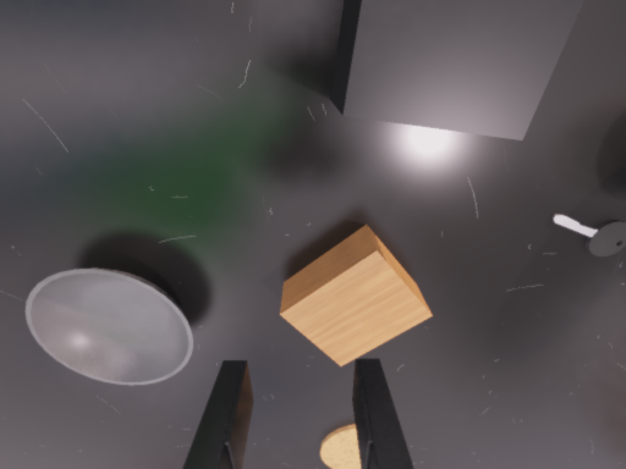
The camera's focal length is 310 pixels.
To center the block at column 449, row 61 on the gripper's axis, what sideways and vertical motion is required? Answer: right by 4.7 centimetres / up by 9.5 centimetres
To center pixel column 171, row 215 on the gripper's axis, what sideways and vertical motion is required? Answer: left by 8.4 centimetres / up by 1.3 centimetres
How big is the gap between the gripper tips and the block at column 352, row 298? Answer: 8.7 centimetres
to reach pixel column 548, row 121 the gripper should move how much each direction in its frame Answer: right by 13.5 centimetres / up by 6.9 centimetres / forward by 11.0 centimetres
